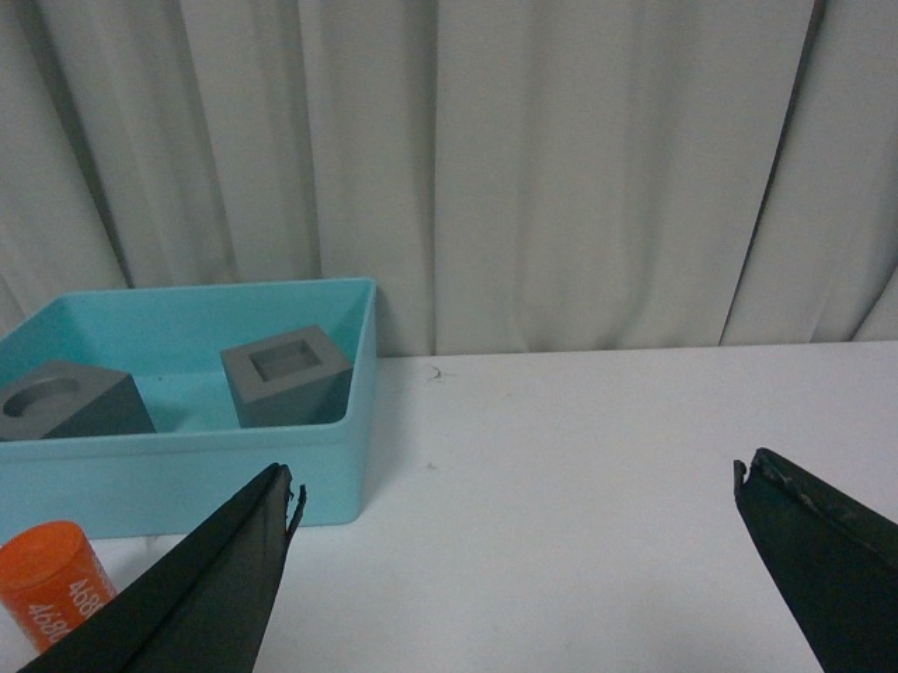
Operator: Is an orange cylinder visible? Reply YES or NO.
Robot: YES.
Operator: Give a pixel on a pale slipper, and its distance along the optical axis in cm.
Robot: Not in view.
